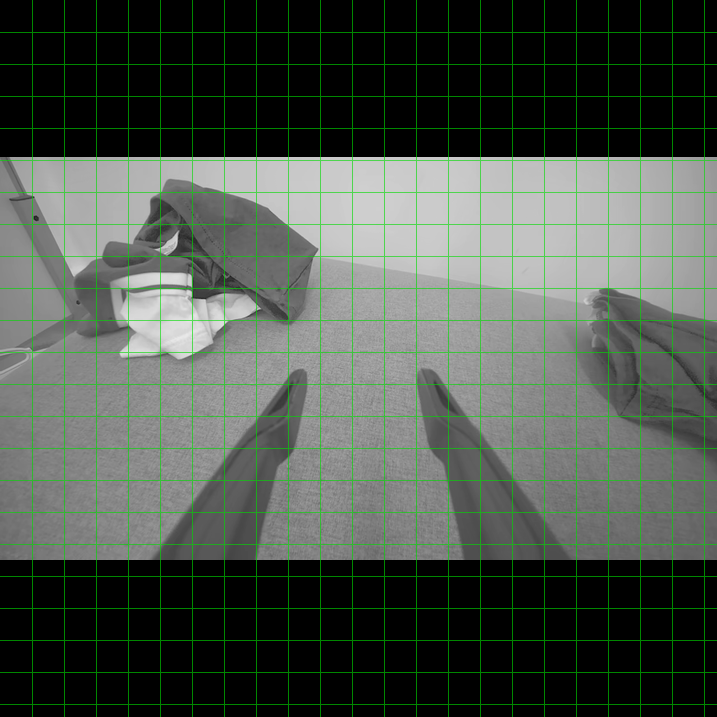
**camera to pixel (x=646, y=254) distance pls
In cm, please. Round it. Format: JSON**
{"estimate_cm": 54}

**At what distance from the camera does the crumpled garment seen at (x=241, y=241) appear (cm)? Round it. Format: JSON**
{"estimate_cm": 26}

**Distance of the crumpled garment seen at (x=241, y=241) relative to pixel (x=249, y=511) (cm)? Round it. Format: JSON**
{"estimate_cm": 27}

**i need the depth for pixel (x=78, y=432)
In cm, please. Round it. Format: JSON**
{"estimate_cm": 18}

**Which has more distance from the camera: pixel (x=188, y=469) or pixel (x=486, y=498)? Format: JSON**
{"estimate": "pixel (x=188, y=469)"}

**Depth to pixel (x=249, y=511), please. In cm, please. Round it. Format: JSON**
{"estimate_cm": 6}

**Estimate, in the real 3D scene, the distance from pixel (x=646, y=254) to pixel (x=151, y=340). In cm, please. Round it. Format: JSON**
{"estimate_cm": 87}

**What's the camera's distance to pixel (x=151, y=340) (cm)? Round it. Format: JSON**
{"estimate_cm": 22}

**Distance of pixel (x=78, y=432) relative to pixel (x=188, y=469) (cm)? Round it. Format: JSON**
{"estimate_cm": 9}

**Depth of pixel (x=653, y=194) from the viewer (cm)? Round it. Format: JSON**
{"estimate_cm": 48}

